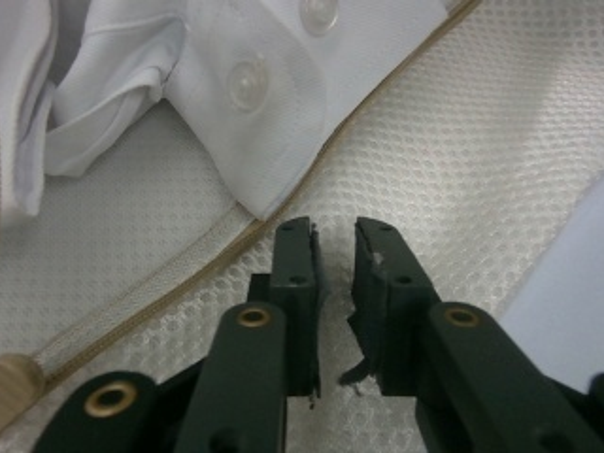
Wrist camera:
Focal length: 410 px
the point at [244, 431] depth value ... 1.8in.
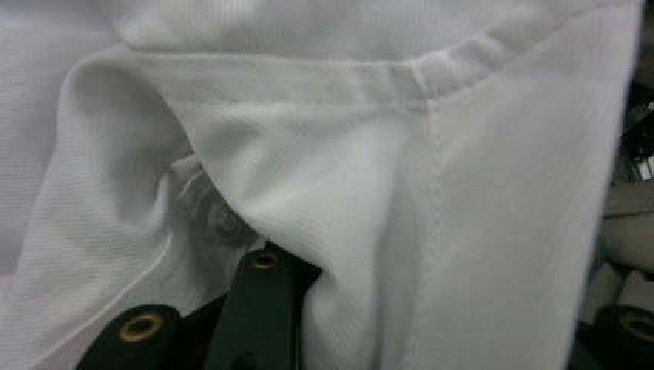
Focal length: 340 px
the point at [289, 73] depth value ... 3.1in.
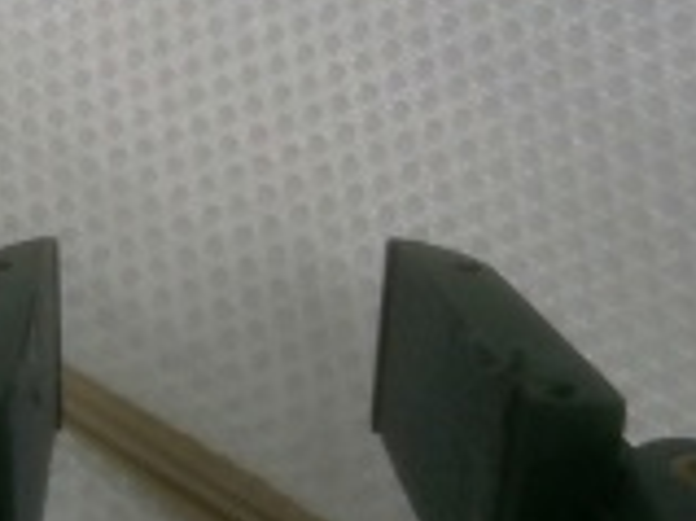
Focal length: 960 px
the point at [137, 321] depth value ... 5.7in.
